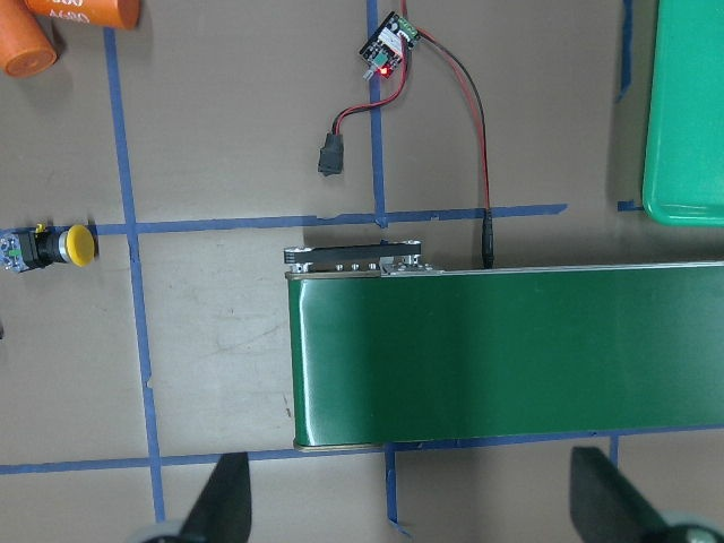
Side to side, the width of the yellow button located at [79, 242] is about 27 millimetres.
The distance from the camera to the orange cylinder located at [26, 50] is 448 millimetres.
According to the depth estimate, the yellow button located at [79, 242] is 476 millimetres from the camera.
